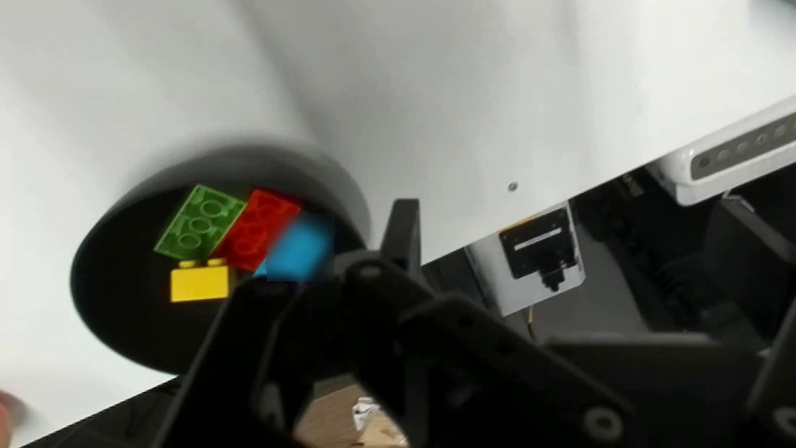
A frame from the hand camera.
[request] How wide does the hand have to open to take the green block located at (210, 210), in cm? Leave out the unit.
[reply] 3.0
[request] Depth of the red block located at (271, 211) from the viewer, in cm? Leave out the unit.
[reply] 33.9
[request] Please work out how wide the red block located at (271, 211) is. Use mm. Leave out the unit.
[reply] 27
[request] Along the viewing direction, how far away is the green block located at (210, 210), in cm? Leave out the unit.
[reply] 32.8
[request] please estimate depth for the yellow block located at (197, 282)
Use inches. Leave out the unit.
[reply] 13.4
